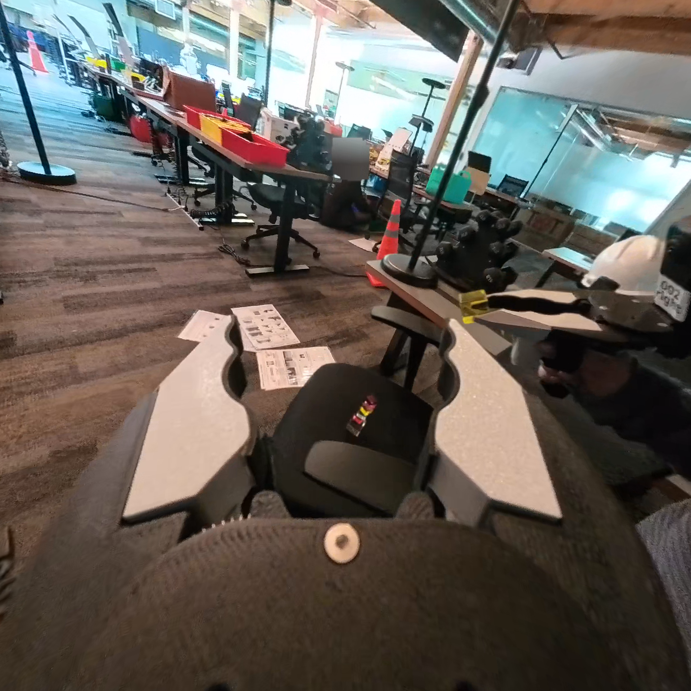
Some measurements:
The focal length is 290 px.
### Which one's nearer, the counter near x=418, y=295 or point x=608, y=0?
the counter near x=418, y=295

### What distance is point x=129, y=201 from the camera at? (in feet)
8.9 ft

### Which is the more distant of point x=26, y=165 and point x=188, y=33?
point x=188, y=33

### Camera-to-point x=25, y=472 range? (in feet)
3.0 ft

### Quick one: how much further out is point x=127, y=224 than point x=665, y=343? (in feet)
6.9 ft

